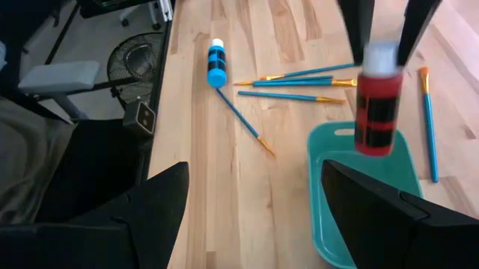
Prompt: To bring the red paint tube at <379, 78> and the gripper together by moving only the gripper, which way should it go in the camera view: left or right?
Response: right

Prompt: Which image half, right or left, should the arm drop a lid in so it shares a side with the part of the small teal tub at <390, 168>?
Response: right

Prompt: After a vertical flip of this frame, where would the small teal tub at <390, 168> appear: left or right?
Response: right

Prompt: With pixel x increasing to the right, is the red paint tube at <379, 78>'s x-coordinate minus the image centre's x positive or negative?
Response: positive

